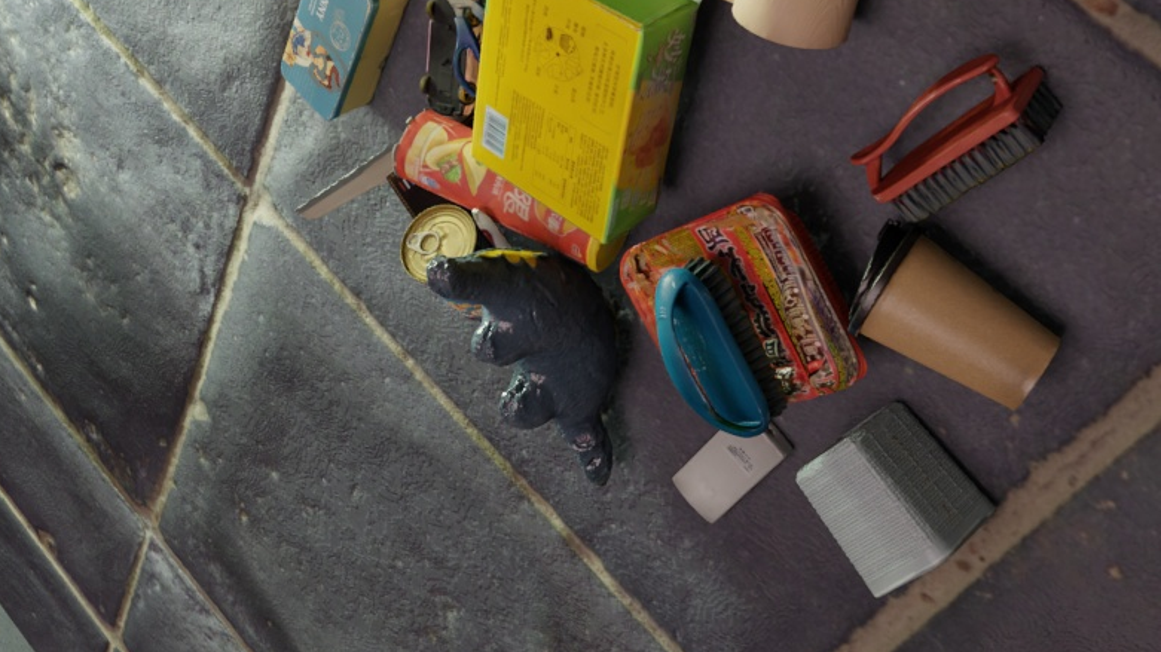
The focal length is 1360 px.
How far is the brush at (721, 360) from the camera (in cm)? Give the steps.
Edges: (674, 267), (742, 437)
Actual span across the line of sight ≈ 13.9 cm
Span in pixels = √((742 - 674)² + (437 - 267)²) = 183 px
Distance = focal length · actual span / span in pixels = 1360 · 13.9 / 183 = 103.3 cm
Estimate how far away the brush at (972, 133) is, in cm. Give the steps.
Edges: (869, 190), (1046, 73)
Actual span across the line of sight ≈ 14.5 cm
Span in pixels = √((1046 - 869)² + (190 - 73)²) = 212 px
Distance = focal length · actual span / span in pixels = 1360 · 14.5 / 212 = 93.0 cm
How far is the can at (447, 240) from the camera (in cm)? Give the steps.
Edges: (462, 207), (462, 313)
Actual span across the line of sight ≈ 9.8 cm
Span in pixels = 313 - 207 = 106 px
Distance = focal length · actual span / span in pixels = 1360 · 9.8 / 106 = 125.7 cm
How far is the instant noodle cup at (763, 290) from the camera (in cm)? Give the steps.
Edges: (697, 219), (788, 403)
Actual span across the line of sight ≈ 16.5 cm
Span in pixels = √((788 - 697)² + (403 - 219)²) = 205 px
Distance = focal length · actual span / span in pixels = 1360 · 16.5 / 205 = 109.5 cm
